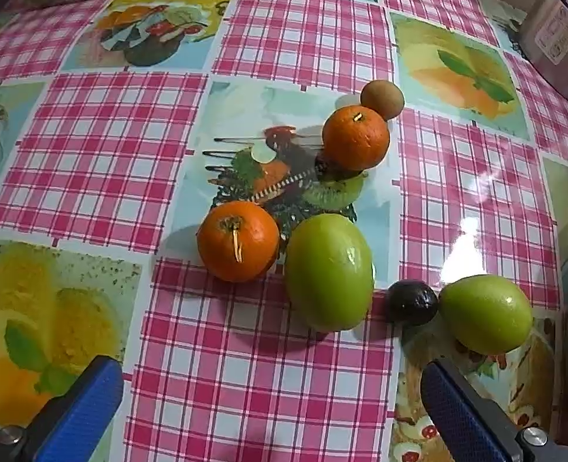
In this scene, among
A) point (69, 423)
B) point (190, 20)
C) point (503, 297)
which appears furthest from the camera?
point (190, 20)

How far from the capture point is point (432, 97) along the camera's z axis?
226 mm

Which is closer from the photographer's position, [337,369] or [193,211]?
[337,369]

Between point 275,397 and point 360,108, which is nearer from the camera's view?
point 275,397

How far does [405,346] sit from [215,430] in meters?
0.10

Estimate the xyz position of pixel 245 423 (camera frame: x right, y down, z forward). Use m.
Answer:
(-0.017, 0.087, 0.146)

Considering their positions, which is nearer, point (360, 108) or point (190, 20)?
point (360, 108)

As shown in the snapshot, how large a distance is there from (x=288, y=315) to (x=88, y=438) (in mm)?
109

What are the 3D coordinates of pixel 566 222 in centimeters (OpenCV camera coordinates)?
(20.5, -1.0, 20.2)

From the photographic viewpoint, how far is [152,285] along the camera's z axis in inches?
6.54

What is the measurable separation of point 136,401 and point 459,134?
0.25 metres

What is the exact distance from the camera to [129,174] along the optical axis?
18.7 cm

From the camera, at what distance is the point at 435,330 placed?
0.554 ft

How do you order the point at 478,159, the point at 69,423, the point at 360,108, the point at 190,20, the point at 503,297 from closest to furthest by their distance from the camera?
the point at 69,423
the point at 503,297
the point at 360,108
the point at 478,159
the point at 190,20

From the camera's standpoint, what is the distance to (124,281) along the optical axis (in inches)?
6.51

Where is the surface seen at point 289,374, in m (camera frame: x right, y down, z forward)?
(0.003, 0.066, 0.156)

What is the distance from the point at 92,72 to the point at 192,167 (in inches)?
4.67

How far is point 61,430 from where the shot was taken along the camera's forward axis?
63mm

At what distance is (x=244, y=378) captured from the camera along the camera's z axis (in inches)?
6.05

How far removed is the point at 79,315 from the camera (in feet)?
0.51

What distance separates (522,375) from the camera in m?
0.16

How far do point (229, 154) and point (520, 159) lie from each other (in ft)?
0.67

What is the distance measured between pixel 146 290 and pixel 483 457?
0.16 meters
